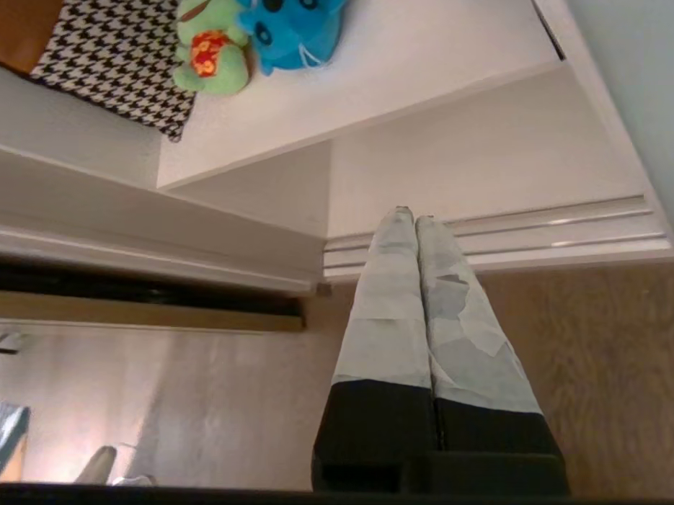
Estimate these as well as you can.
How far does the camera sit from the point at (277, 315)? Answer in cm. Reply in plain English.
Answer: Around 128.9cm.
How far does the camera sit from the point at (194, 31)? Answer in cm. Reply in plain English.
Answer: Around 69.8cm.
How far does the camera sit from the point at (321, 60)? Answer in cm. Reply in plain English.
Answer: Around 58.0cm.
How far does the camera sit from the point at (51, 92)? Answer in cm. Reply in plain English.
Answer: Around 74.0cm.
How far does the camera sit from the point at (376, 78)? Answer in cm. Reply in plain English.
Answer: Around 55.0cm.
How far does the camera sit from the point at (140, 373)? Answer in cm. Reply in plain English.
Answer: Around 183.0cm.
